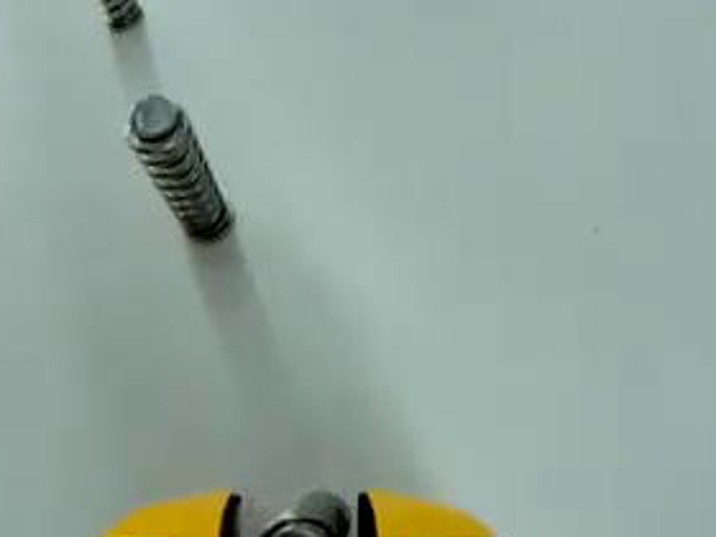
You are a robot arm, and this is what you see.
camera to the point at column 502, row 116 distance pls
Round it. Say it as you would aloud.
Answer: eighteen centimetres
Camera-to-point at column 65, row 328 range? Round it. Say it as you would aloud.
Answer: fifteen centimetres
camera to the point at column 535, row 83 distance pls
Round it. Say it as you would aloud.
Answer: nineteen centimetres
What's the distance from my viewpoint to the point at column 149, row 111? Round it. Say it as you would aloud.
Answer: eleven centimetres
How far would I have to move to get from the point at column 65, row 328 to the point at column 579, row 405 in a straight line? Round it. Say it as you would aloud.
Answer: sixteen centimetres
